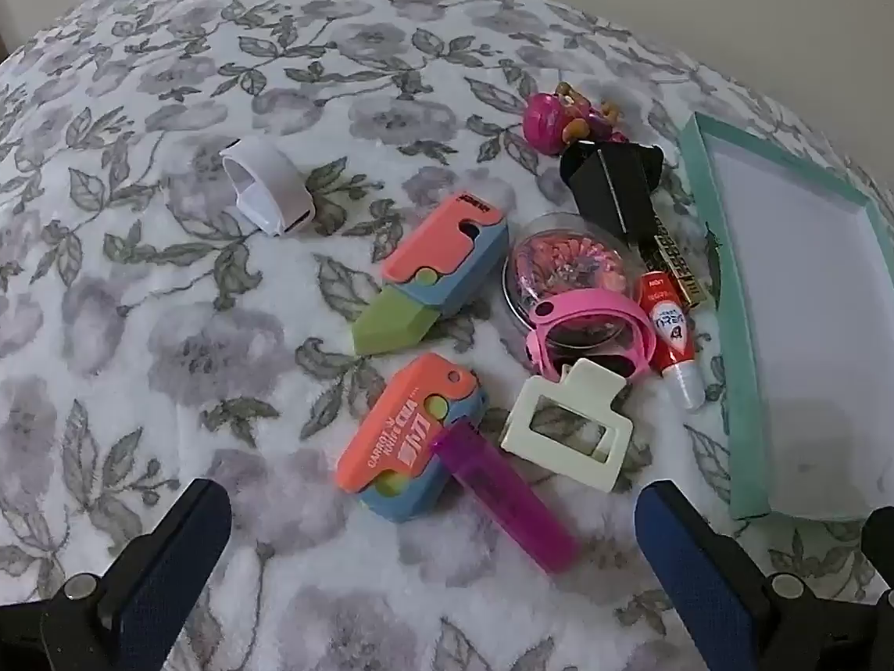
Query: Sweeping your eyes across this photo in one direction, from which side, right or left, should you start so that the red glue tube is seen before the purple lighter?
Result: Right
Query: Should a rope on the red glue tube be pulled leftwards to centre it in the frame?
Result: Yes
